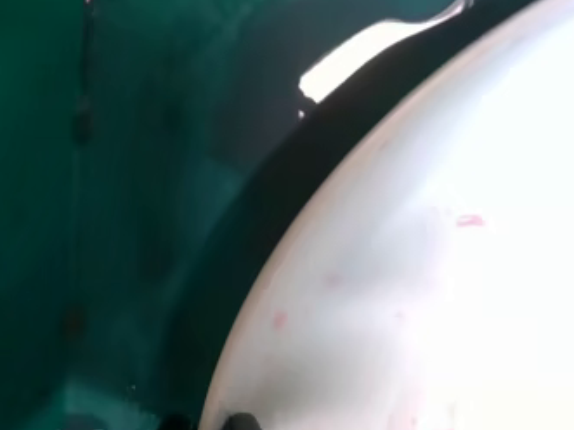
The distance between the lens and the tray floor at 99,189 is 0.088 meters.
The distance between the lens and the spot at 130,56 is 0.085 meters.
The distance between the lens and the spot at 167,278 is 0.092 meters.
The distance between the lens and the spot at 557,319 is 0.104 meters.
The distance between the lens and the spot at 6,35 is 0.082 meters.
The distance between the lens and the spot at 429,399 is 0.101 meters.
